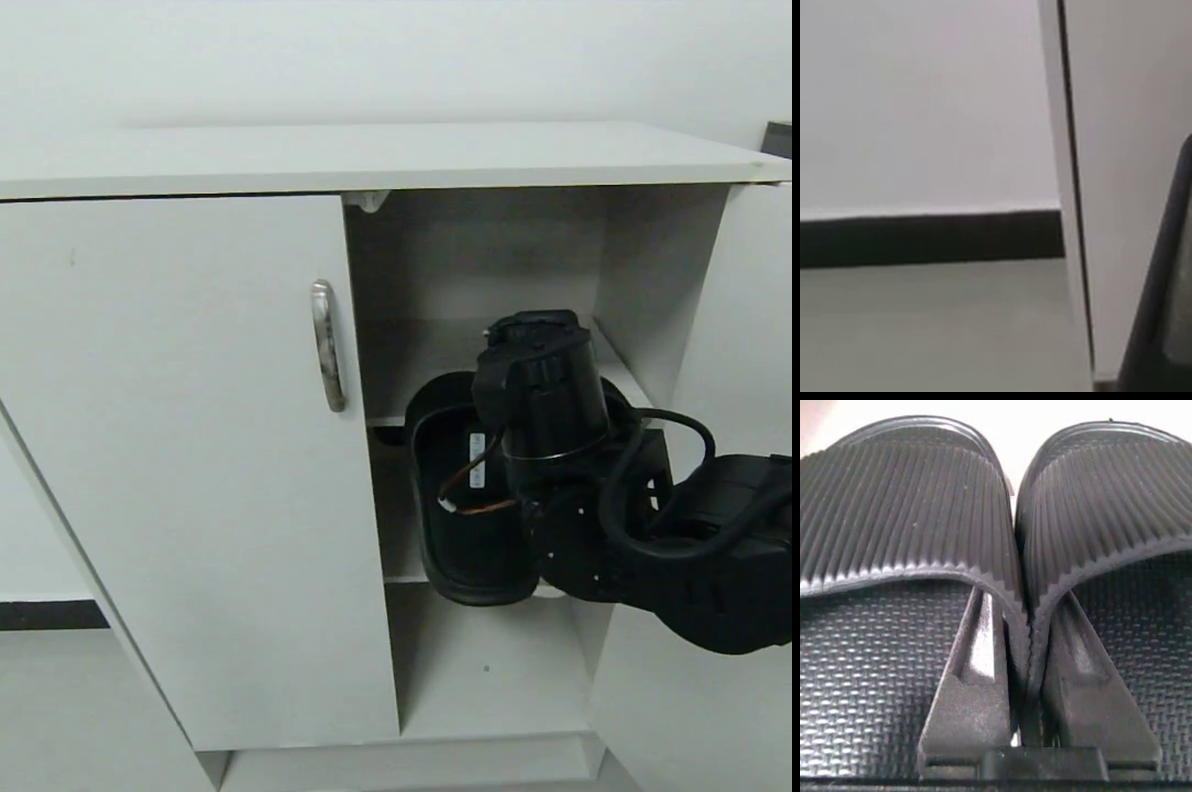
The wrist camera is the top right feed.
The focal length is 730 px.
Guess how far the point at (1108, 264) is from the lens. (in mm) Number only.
487
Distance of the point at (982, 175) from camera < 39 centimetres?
no
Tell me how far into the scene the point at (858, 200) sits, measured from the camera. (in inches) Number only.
34.5
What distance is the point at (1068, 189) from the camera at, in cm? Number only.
43.5
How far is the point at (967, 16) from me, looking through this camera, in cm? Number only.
70.8
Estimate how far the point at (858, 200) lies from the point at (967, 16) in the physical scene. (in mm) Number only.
273
